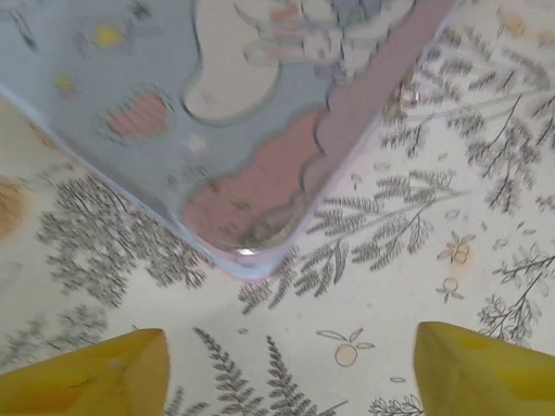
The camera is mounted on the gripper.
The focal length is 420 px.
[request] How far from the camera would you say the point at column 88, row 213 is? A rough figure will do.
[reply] 18 cm.
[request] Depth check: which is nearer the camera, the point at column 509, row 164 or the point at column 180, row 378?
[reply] The point at column 180, row 378.
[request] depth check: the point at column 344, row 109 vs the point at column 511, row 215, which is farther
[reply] The point at column 511, row 215.
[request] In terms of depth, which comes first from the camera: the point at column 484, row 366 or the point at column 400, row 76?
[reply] The point at column 484, row 366.
